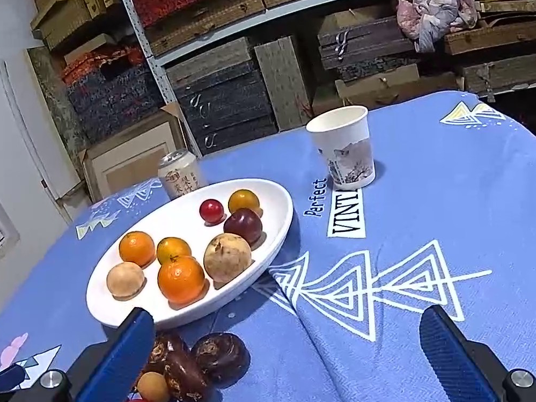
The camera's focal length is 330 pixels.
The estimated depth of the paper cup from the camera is 345 millimeters.
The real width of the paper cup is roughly 59 millimeters.
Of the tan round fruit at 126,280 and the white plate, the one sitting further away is the white plate.
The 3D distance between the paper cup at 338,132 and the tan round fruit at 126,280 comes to 282 millimeters.
